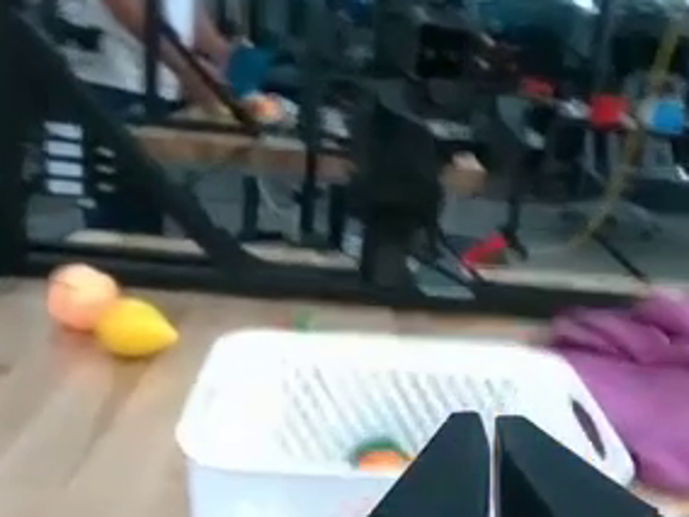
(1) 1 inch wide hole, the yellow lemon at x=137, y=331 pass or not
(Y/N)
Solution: N
